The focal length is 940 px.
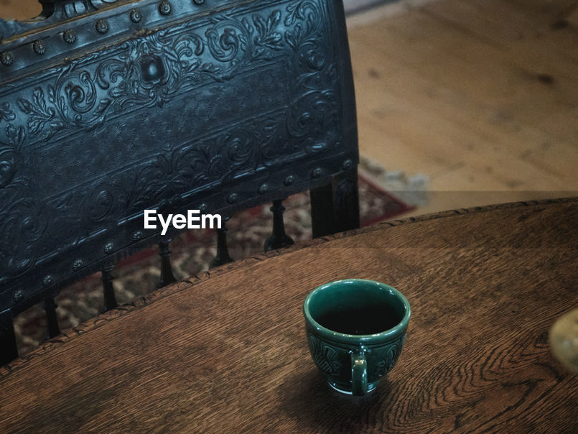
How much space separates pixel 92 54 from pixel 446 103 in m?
1.99

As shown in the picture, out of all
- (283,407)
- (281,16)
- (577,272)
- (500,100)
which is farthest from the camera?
(500,100)

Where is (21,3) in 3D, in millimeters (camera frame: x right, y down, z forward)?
(-1062, -847, 3717)

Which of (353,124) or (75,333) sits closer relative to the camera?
(75,333)

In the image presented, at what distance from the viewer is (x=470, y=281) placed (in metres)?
0.90

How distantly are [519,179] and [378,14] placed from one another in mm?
1206

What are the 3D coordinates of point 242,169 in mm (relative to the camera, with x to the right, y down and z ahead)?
(-56, -56, 1123)

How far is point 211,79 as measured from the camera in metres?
1.06

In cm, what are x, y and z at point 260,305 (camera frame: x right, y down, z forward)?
(-3, 8, 88)

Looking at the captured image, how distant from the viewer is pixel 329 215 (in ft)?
4.08

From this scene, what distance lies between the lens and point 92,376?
80cm

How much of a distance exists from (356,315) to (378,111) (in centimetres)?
207

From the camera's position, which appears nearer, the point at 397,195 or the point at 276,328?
the point at 276,328

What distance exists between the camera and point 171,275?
3.70 ft

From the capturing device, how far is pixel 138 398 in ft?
2.52

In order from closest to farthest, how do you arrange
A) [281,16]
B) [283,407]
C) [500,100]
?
[283,407] → [281,16] → [500,100]

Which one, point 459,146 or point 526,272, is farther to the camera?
point 459,146

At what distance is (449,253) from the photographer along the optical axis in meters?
0.94

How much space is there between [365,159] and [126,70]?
1594 millimetres

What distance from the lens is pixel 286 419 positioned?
2.41ft

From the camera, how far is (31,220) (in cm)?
97

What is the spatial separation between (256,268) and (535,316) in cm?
27

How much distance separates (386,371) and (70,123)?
0.44 m
